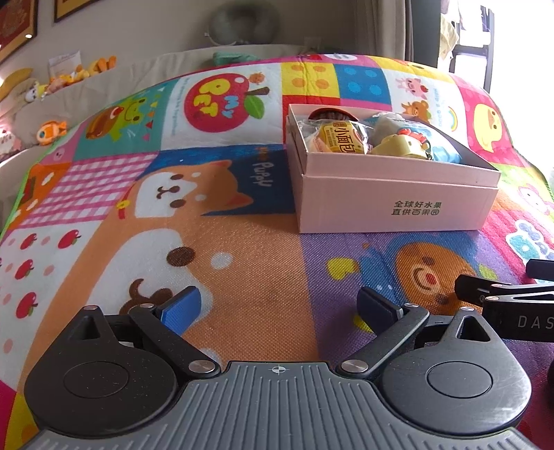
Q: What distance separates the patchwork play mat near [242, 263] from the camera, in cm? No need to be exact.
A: About 18 centimetres
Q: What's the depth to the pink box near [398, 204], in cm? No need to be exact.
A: About 19 centimetres
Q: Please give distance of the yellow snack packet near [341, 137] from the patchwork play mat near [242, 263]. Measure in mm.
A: About 134 millimetres
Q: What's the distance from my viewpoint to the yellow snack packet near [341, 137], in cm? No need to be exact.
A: About 21 centimetres
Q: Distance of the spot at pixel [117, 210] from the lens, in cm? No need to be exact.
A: About 24 centimetres
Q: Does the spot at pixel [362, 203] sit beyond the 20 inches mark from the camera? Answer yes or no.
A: No
